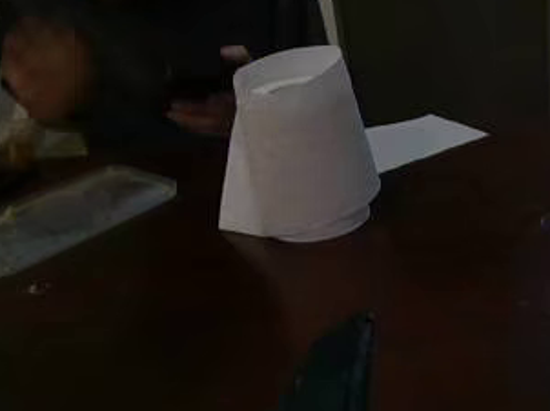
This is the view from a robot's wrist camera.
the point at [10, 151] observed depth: 0.74 metres
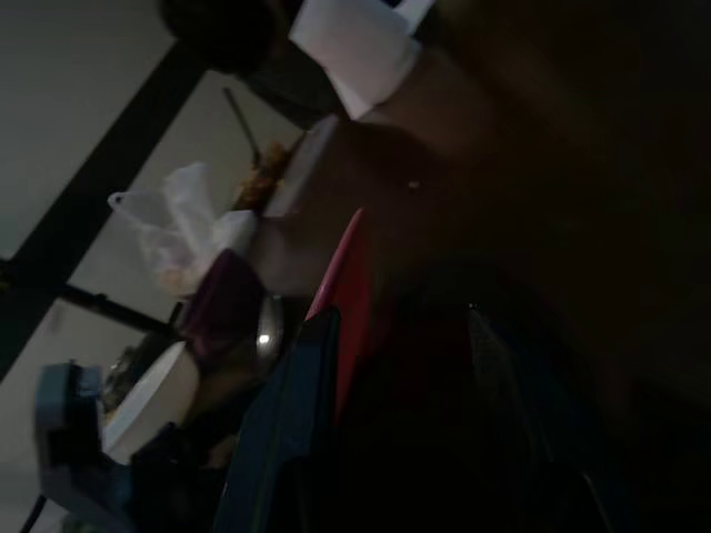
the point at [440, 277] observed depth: 0.23 metres
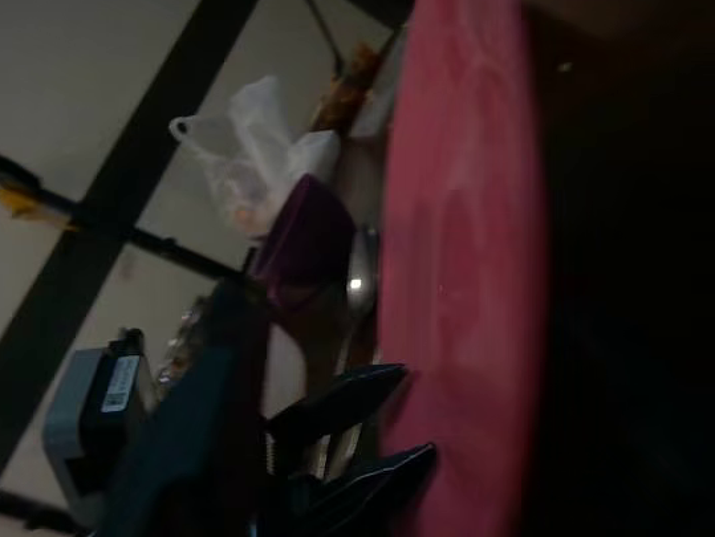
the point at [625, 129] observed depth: 0.20 metres
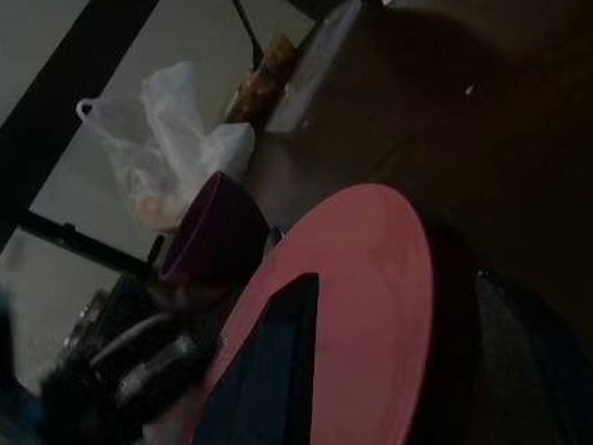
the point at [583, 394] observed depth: 0.07 metres
